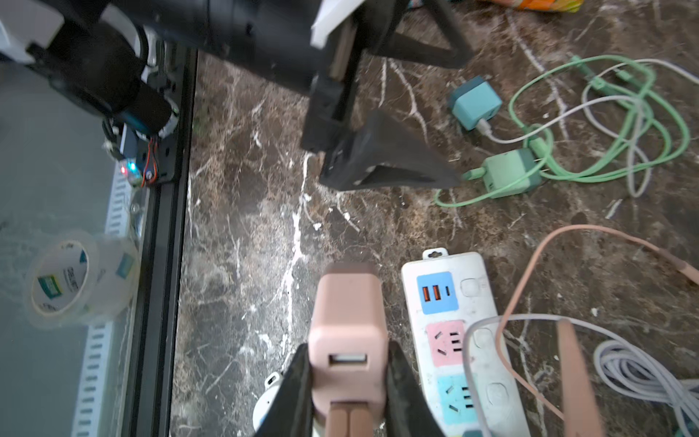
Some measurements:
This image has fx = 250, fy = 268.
(1) closer one? the point at (63, 346) / the point at (423, 59)
Solution: point at (423, 59)
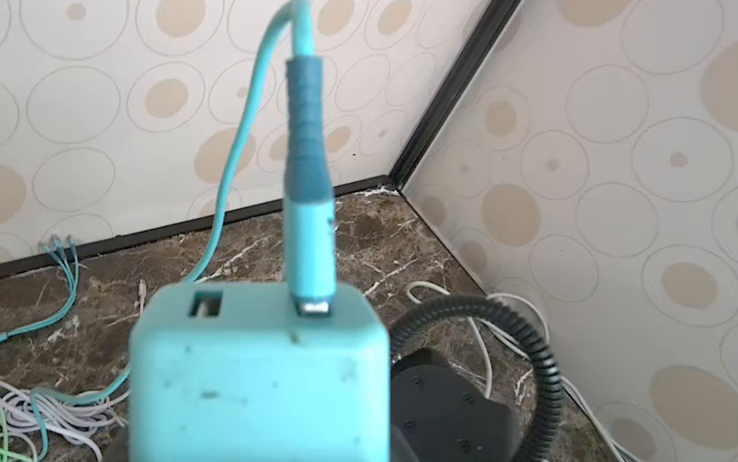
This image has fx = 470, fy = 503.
(2) closer one? the point at (93, 139) / the point at (383, 397)
Solution: point at (383, 397)
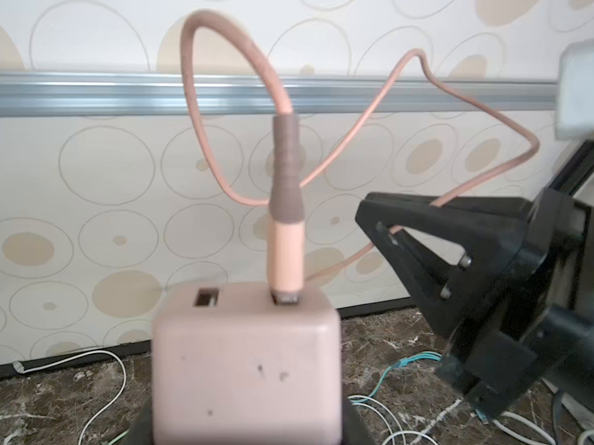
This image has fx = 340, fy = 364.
(3) closer one? the point at (137, 73) / the point at (525, 349)
Solution: point at (525, 349)
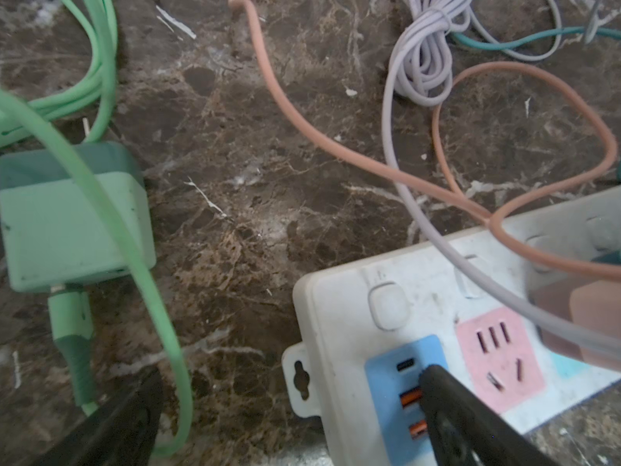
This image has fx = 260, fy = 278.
(4) closer one? the point at (233, 21) / the point at (30, 182)
Solution: point at (30, 182)
